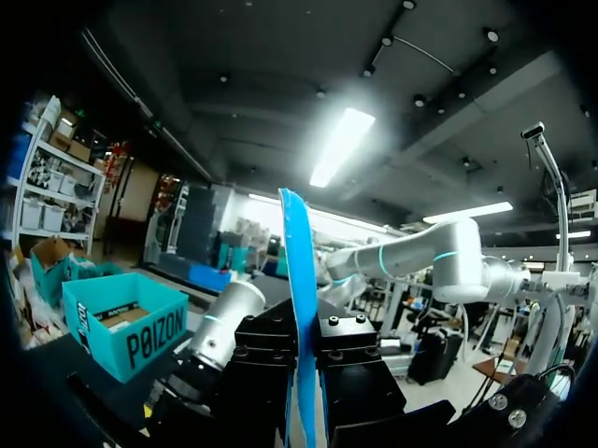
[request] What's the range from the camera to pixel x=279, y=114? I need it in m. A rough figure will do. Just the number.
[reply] 2.31
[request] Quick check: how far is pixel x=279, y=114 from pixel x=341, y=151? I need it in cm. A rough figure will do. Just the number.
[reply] 100
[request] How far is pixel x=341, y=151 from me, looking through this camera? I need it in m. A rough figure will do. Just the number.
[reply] 2.15
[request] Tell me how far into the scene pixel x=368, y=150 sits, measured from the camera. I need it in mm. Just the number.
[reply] 2605
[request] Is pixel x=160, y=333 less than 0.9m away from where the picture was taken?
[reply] Yes.
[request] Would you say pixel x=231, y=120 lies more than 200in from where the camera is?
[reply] No.
